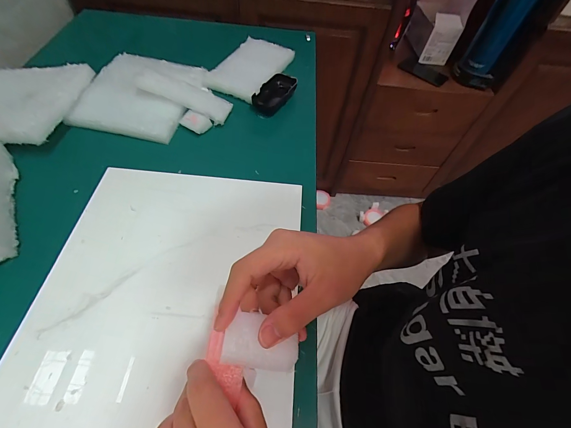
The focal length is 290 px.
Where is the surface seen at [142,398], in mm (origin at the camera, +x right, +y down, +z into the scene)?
(-140, 180, 281)

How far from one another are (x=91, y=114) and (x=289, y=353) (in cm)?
52.0

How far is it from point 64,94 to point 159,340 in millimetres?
445

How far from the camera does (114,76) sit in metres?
0.53

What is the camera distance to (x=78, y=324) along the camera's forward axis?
0.32m

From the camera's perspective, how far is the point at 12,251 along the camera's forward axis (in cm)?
35.9

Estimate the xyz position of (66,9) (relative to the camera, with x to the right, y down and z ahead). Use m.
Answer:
(-0.622, -0.583, 0.818)

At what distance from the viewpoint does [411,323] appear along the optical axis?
0.28 m

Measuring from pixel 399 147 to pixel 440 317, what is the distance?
107.8 centimetres

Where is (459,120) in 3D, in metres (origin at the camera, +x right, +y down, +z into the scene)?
(0.653, -0.350, 1.078)

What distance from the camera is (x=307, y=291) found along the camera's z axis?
21.0cm

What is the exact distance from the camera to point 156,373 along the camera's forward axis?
0.968ft

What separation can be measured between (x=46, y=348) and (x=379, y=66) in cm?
98.6

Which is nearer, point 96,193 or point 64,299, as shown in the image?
point 64,299

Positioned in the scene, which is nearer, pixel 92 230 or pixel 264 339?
pixel 264 339

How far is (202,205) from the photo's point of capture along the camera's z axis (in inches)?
16.62

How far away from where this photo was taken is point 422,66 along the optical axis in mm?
1040

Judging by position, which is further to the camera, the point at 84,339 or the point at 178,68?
the point at 178,68

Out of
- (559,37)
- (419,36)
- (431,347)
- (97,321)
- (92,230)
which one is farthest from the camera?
(419,36)

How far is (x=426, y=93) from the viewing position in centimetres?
97.6

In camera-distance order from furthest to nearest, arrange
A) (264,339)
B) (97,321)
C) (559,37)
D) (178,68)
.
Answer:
(559,37)
(178,68)
(97,321)
(264,339)

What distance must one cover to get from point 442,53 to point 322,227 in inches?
32.00

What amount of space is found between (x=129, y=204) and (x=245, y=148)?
8.76 inches
